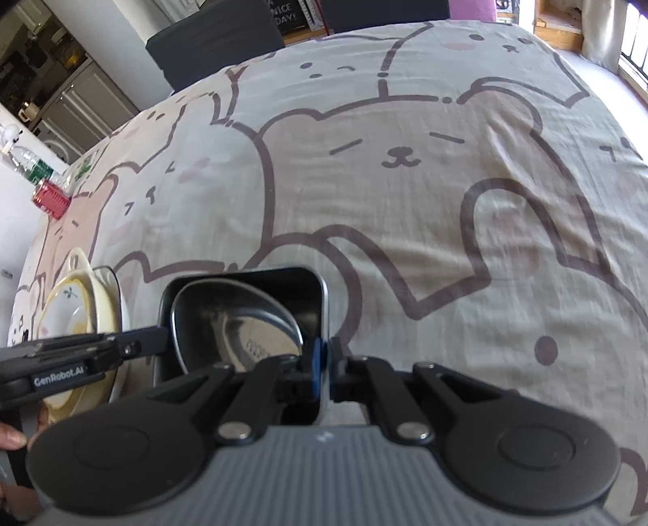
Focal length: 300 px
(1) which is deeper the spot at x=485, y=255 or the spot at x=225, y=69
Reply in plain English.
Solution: Probably the spot at x=225, y=69.
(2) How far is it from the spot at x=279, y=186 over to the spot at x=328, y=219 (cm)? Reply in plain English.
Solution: Somewhere around 7.2 cm.
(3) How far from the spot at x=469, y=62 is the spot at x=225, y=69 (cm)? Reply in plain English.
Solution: ~42.6 cm
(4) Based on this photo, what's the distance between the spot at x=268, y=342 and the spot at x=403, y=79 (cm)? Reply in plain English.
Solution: About 34.2 cm.
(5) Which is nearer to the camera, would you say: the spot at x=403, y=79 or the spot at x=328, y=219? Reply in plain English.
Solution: The spot at x=328, y=219 is the nearer one.
